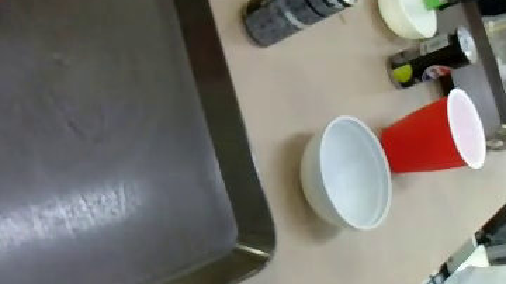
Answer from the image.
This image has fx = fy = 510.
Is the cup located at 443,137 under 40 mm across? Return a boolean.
False
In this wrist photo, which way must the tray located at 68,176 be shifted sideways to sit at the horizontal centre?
right
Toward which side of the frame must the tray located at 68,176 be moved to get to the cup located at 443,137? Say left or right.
right
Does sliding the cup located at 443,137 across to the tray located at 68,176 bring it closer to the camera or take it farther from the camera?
closer
